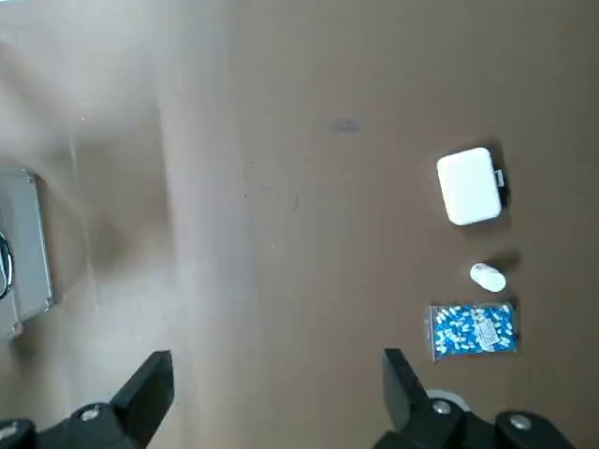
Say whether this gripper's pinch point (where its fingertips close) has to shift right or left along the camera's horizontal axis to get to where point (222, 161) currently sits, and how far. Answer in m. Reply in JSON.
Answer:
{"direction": "left", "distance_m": 0.121}

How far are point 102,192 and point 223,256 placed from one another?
237 mm

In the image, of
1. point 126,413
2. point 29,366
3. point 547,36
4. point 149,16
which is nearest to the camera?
point 126,413

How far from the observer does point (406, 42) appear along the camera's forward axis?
21.70 inches

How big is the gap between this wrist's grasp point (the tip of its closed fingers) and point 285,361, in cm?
51.2

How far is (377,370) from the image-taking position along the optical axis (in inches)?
24.50

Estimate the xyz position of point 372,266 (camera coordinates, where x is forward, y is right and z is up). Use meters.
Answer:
(0.600, 0.119, -0.066)

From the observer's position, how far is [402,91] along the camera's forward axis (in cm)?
56.1

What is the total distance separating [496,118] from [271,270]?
430 millimetres

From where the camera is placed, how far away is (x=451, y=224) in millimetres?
581

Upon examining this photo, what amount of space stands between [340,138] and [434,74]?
0.568ft

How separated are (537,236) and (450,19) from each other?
36.3 cm

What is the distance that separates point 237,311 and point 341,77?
0.425 m

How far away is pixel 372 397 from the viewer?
0.629m

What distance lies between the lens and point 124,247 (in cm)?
63.0

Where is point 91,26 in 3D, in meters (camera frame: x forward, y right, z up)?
(0.585, -0.341, 0.325)

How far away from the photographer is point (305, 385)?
63.6 cm

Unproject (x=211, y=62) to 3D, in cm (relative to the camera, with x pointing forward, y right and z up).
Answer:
(57.8, -14.4, 26.3)

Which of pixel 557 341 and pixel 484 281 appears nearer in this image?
pixel 484 281

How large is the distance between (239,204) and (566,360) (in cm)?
60.1

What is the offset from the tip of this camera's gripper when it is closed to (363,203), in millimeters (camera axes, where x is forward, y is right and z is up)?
(432, 110, 91)

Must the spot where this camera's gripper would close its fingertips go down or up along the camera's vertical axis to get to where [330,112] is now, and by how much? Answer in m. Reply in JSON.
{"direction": "up", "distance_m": 0.234}

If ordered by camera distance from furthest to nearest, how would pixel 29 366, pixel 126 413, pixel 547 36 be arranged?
pixel 29 366 → pixel 547 36 → pixel 126 413

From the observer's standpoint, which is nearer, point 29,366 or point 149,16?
point 149,16

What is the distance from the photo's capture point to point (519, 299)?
58.8 cm

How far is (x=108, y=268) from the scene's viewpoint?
0.637 m

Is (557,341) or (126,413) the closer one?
(126,413)
